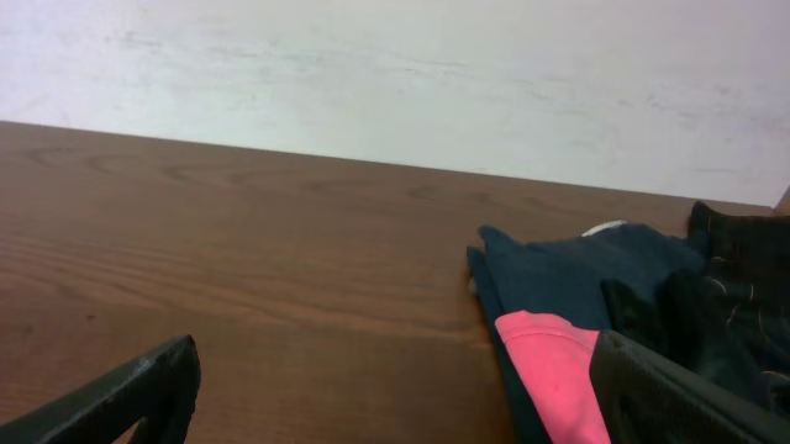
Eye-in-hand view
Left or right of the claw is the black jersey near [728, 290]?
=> right
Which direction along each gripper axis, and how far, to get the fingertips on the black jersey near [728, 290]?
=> right: 10.5 in; down: 4.3 in; forward: 7.6 in
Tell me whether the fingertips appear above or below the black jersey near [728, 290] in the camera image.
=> below
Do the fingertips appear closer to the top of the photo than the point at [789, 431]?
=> yep
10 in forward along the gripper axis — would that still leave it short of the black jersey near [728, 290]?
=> nope
